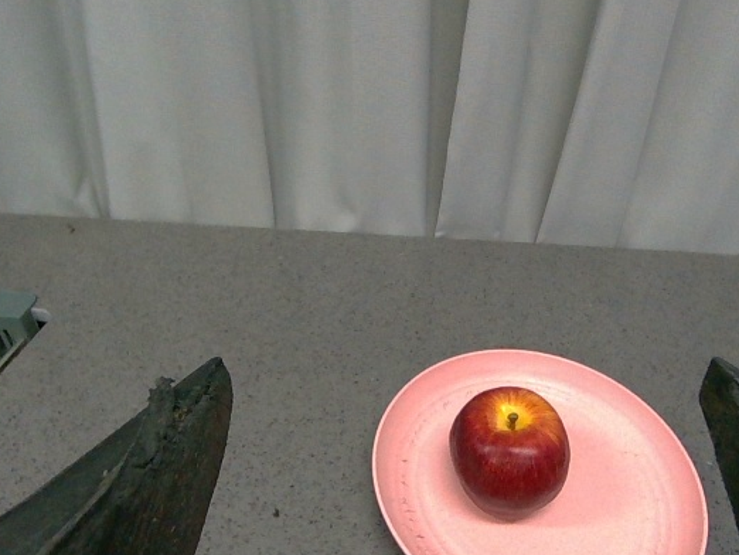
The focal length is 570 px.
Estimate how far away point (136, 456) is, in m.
0.072
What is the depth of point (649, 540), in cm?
37.0
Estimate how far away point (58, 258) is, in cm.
63.2
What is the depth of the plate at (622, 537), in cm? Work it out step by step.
True span ≈ 22.5 cm
Edges: (373, 477), (697, 477)
Apparent span = 697 − 373 = 324 px
Depth = focal length × true span / apparent span = 570 × 22.5 / 324 = 39.6 cm
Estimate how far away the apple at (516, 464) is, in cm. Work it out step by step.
True span ≈ 8.0 cm
Edges: (481, 392), (538, 507)
Apparent span = √((538 − 481)² + (507 − 392)²) = 128 px
Depth = focal length × true span / apparent span = 570 × 8.0 / 128 = 35.6 cm
